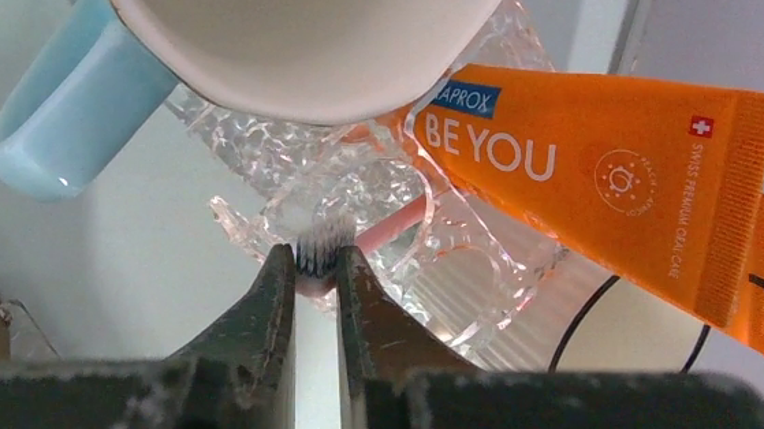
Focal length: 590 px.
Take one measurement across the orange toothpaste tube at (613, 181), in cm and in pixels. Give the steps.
True size ≈ 8.3 cm
Opposite edges: (418, 139), (756, 213)
Size in pixels = sqrt((756 - 418)^2 + (213 - 139)^2) = 346 px
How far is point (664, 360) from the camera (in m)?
0.24
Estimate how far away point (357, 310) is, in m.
0.10
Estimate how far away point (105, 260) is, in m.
0.22
